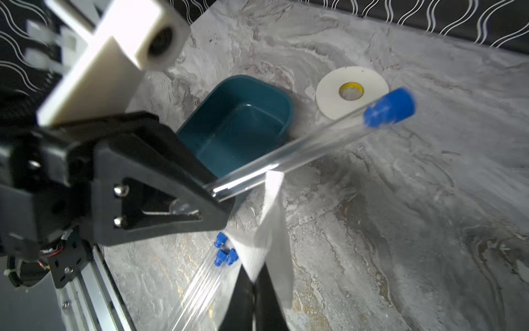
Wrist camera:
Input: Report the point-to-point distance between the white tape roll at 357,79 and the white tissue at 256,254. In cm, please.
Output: 37.6 cm
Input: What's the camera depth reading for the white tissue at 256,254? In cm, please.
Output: 8.5 cm
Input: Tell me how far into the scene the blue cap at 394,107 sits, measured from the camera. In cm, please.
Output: 8.9 cm
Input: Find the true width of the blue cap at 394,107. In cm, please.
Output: 1.3 cm
